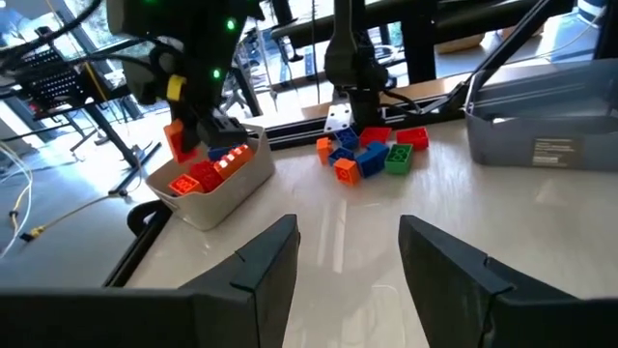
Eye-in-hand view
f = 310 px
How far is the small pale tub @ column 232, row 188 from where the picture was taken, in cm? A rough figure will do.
I'd estimate 50 centimetres.
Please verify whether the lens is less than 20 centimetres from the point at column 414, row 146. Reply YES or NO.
NO.
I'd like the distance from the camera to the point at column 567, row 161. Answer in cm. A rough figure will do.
About 37 centimetres from the camera.
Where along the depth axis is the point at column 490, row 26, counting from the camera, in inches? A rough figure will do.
Depth: 30 inches.
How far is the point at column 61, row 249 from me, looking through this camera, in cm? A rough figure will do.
It's about 216 centimetres away.
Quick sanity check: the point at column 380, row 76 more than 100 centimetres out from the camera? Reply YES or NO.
NO.
